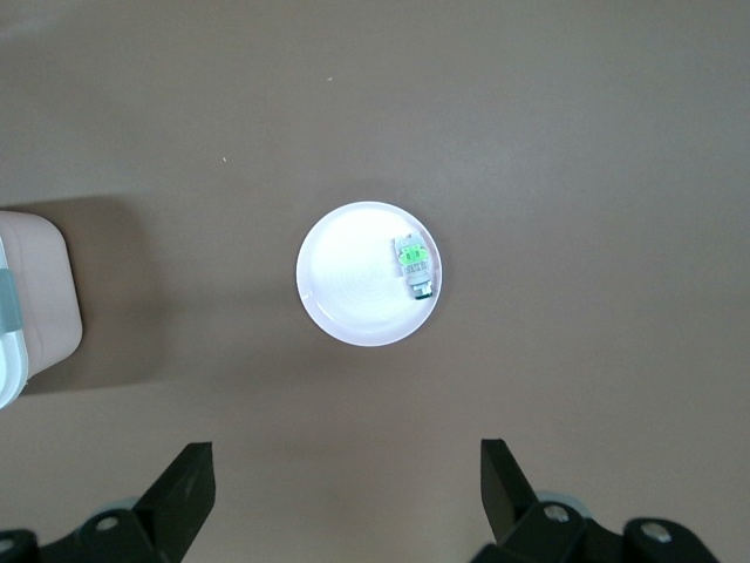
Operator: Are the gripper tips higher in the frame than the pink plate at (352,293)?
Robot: no
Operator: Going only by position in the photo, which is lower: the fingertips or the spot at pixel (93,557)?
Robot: the spot at pixel (93,557)
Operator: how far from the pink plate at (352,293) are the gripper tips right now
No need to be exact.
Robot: 427 millimetres
